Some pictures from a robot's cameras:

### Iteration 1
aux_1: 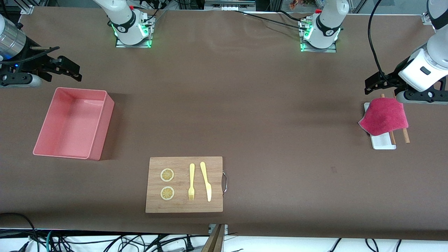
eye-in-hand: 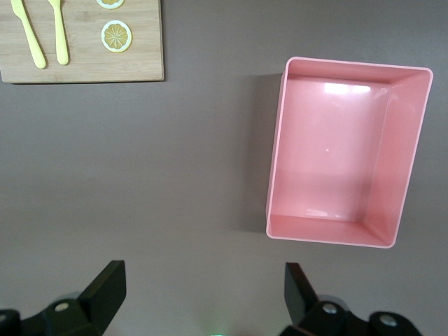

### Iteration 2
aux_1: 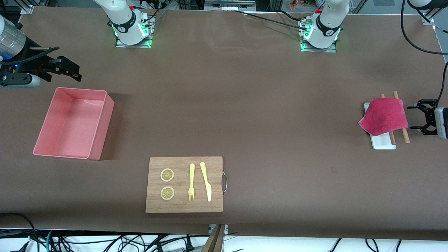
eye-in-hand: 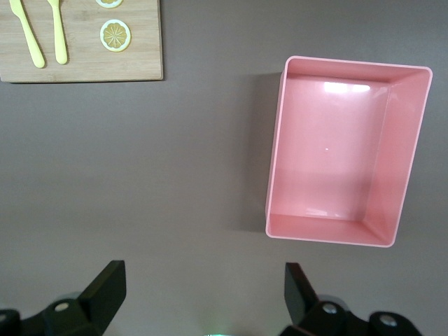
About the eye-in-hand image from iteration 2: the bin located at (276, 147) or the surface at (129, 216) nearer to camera The nearer one is the bin located at (276, 147).
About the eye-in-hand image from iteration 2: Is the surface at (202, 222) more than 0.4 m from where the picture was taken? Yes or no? yes
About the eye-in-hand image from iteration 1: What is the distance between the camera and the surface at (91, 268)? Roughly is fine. That's 0.64 m.
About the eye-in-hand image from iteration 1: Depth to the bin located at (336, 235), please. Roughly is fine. Depth: 0.53 m.
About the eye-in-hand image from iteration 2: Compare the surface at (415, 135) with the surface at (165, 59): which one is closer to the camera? Going with the surface at (415, 135).
